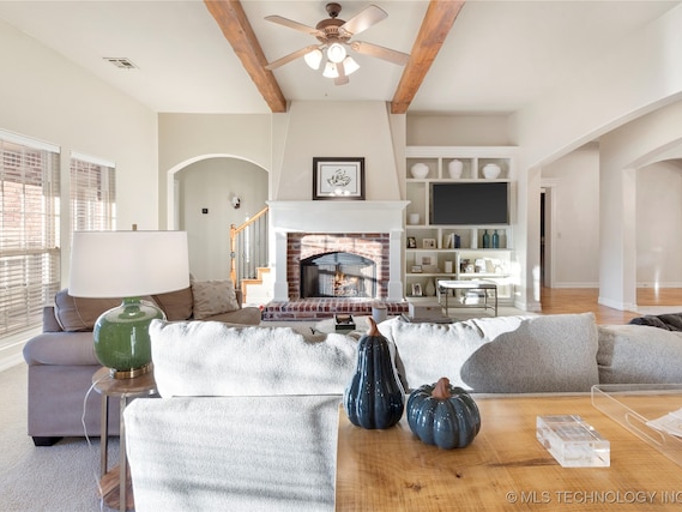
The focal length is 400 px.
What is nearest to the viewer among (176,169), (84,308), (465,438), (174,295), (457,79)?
(465,438)

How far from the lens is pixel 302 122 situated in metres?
5.49

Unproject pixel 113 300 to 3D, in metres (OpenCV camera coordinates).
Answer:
(-1.46, 0.28, 2.56)

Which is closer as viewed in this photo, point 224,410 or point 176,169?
point 224,410

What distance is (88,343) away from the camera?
2.12 metres

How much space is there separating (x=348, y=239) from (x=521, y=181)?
108 inches

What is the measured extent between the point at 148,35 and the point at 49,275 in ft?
8.63

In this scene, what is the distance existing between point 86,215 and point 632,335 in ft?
17.6

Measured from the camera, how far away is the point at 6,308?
365 cm

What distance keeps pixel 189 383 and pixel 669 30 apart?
177 inches

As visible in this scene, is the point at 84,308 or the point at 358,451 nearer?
the point at 358,451

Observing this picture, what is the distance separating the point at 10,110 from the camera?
3595mm

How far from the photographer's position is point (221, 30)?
11.6 ft

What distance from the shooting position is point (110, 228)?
17.3ft

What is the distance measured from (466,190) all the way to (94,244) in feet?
17.6

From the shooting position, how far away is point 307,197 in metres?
5.49

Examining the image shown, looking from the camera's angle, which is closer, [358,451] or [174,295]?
[358,451]

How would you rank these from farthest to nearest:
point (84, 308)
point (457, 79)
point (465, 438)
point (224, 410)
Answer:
point (457, 79) → point (84, 308) → point (224, 410) → point (465, 438)

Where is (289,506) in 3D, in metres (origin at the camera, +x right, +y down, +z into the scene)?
(-0.15, 0.74, 1.18)

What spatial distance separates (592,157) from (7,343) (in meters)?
9.42

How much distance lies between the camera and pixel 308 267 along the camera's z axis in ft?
18.8

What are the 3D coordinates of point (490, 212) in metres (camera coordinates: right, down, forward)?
(2.25, -0.65, 5.98)

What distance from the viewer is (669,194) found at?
776 centimetres
